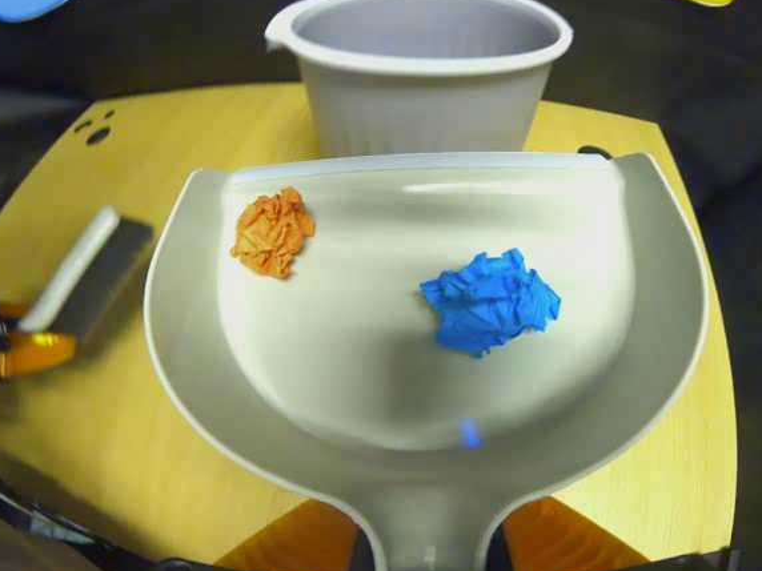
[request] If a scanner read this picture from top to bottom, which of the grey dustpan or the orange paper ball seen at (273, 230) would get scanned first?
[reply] the orange paper ball
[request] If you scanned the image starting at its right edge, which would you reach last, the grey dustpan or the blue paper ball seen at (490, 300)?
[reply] the grey dustpan
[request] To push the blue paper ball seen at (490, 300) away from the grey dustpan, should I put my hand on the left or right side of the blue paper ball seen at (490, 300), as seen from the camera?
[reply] left
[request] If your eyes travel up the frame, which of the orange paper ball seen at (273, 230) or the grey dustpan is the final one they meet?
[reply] the orange paper ball
